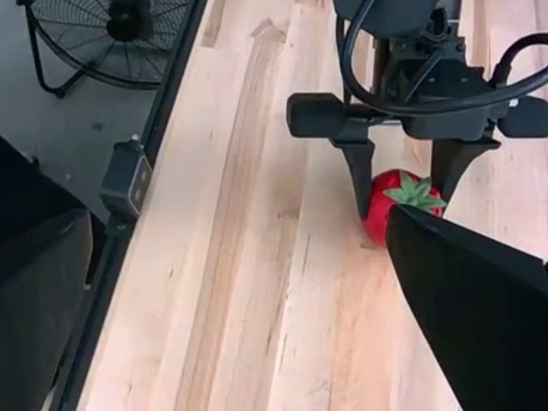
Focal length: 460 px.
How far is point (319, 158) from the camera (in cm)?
43.8
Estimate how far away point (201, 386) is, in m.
0.350
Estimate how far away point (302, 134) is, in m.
0.344
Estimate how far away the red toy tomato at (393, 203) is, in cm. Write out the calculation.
True size ~ 6.0 cm
Opposite edges: (362, 221), (430, 184)
Size in pixels = sqrt((430 - 362)**2 + (221 - 184)**2) = 77 px
Depth = focal length * true size / size in pixels = 460 * 6.0 / 77 = 35.8 cm
